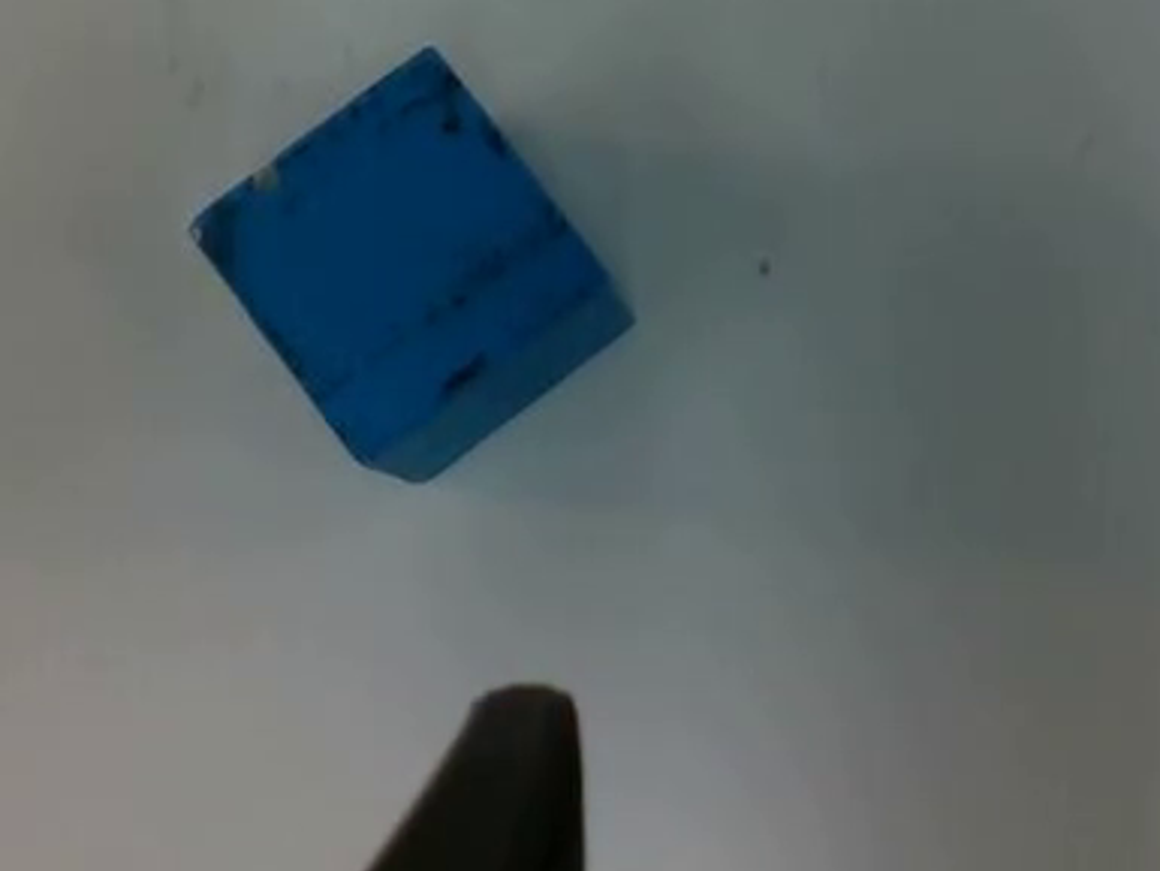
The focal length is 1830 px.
Measure the width of the blue block from the image. Tell me briefly. Looks like 4.8 cm.
